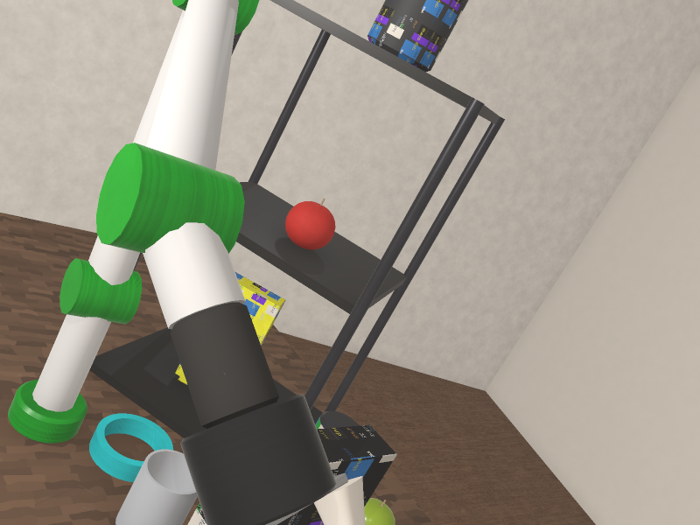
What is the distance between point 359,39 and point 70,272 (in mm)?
410

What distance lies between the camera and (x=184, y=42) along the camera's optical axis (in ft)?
1.823

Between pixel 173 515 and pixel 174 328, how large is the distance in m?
0.393

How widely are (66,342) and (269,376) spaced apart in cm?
44.6

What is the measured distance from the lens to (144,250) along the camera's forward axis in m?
0.403

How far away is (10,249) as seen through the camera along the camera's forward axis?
1.132m

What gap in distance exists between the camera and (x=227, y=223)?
1.353 ft

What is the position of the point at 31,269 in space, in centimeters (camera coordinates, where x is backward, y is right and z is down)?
(-110.9, -51.4, 1.1)

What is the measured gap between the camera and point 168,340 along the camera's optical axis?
1093 millimetres

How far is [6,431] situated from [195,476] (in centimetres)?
50.1

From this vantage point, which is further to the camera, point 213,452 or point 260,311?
point 260,311

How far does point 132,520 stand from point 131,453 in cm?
14.0

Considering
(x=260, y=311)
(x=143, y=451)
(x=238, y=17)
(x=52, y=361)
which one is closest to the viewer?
(x=238, y=17)

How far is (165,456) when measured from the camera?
2.451ft

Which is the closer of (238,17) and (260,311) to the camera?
(238,17)

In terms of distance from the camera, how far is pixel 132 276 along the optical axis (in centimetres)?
76.2

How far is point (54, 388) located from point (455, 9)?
2.055 ft

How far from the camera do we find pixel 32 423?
765 mm

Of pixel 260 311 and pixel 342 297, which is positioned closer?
pixel 342 297

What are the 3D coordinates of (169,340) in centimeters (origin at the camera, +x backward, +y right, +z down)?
(-109.5, -28.7, 12.5)

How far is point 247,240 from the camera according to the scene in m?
0.846

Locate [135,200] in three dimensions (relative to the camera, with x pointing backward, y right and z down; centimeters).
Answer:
(-37.8, -11.8, -3.4)

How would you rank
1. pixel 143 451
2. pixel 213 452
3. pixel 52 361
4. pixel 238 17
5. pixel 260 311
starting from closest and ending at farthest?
pixel 213 452 → pixel 238 17 → pixel 52 361 → pixel 143 451 → pixel 260 311
